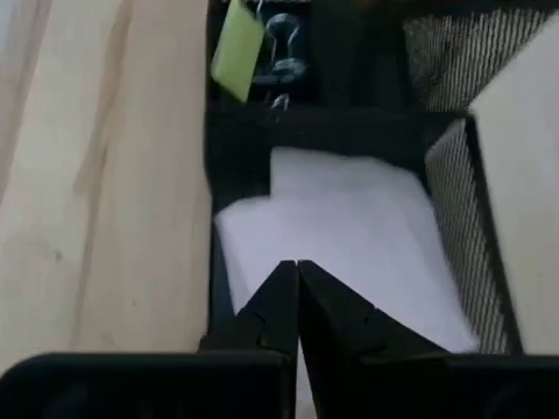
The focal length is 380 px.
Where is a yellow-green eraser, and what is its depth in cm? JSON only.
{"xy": [241, 35], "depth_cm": 18.0}
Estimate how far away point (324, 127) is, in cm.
15.9
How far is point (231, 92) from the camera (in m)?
0.173
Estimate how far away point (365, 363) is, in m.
0.054
